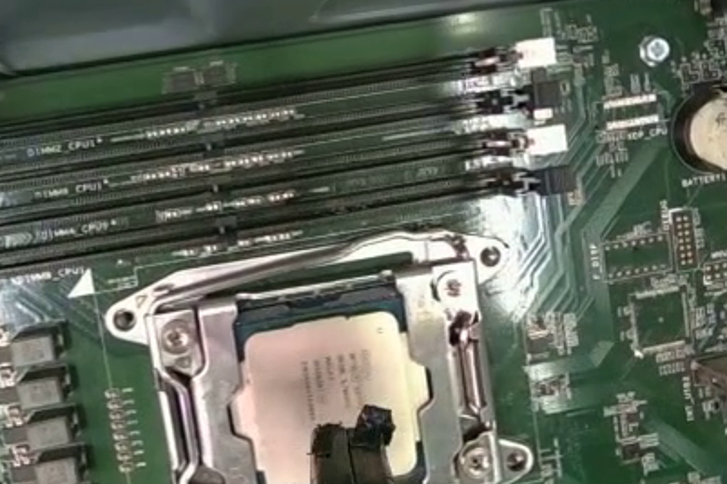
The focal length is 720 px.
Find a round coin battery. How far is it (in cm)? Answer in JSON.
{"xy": [722, 133], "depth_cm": 18.8}
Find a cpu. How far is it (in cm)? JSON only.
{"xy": [329, 387], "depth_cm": 17.8}
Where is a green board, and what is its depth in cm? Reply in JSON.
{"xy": [597, 347], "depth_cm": 19.4}
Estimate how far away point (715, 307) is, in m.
0.197
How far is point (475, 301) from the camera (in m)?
0.185
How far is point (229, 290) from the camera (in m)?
0.179
